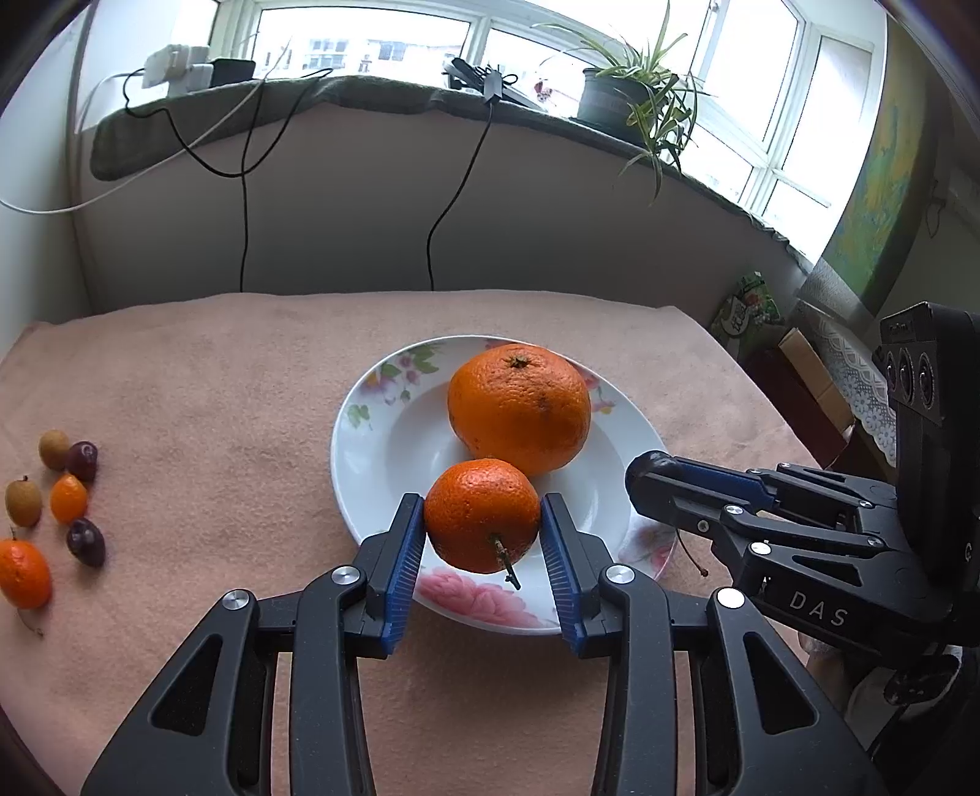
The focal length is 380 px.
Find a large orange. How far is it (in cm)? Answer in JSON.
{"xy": [519, 401], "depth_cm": 16.4}
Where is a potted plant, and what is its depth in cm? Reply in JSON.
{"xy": [658, 120], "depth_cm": 32.3}
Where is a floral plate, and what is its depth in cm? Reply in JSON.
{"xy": [392, 443], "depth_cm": 18.2}
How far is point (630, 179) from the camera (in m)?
0.444
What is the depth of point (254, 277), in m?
0.368
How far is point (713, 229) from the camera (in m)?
0.557
